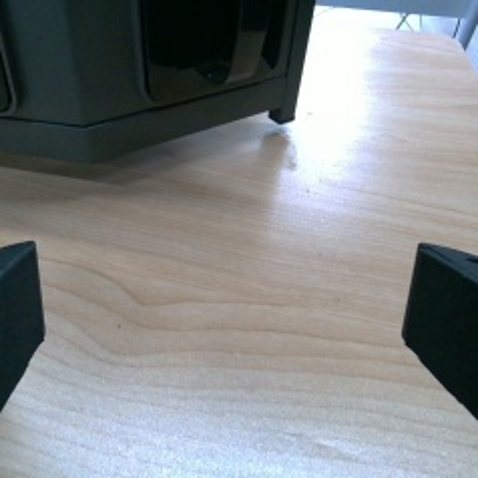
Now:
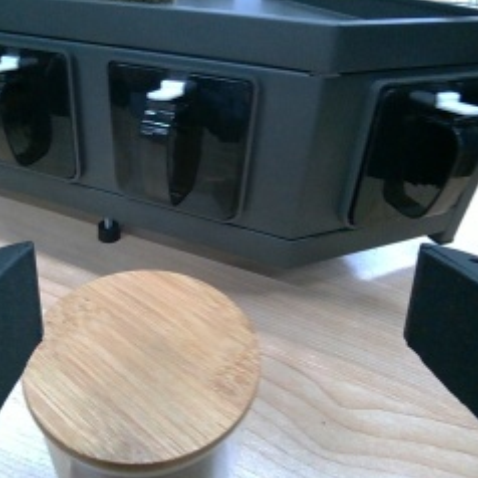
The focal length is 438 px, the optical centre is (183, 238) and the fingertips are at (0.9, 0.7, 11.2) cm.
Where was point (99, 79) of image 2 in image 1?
out of view
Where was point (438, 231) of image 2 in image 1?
[276, 107]
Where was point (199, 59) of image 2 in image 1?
out of view
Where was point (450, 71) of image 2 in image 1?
out of view
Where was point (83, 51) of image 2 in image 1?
out of view
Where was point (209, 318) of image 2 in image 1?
out of view
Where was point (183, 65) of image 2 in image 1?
out of view
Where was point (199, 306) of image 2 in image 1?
out of view
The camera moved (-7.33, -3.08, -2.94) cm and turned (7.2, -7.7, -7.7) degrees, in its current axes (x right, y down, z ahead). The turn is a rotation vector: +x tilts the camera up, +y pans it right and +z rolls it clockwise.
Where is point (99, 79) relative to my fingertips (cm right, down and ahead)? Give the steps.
Same point in image 1: out of view, so can't triangulate
Depth ≈ 24.3 cm
Right of the camera = (x - centre x) · depth / focal length = (99 - 183) · 24.3 / 438 = -4.7 cm
Down from the camera = (y - centre y) · depth / focal length = (79 - 238) · 24.3 / 438 = -8.8 cm
From the fingertips = (right, down, depth) - fingertips = (-4.7, -8.8, 24.3) - (0.9, 0.7, 11.2) = (-5.6, -9.5, 13.1) cm
Would closing now pinch that exact spot? no
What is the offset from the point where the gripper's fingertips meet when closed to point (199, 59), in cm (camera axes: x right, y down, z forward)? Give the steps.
Same point in image 1: out of view, so can't triangulate
Depth ≈ 21.3 cm
Right of the camera = (x - centre x) · depth / focal length = (199 - 183) · 21.3 / 438 = 0.8 cm
Down from the camera = (y - centre y) · depth / focal length = (59 - 238) · 21.3 / 438 = -8.7 cm
From the fingertips = (right, down, depth) - fingertips = (0.8, -8.7, 21.3) - (0.9, 0.7, 11.2) = (-0.1, -9.4, 10.1) cm
Would closing now pinch that exact spot? no
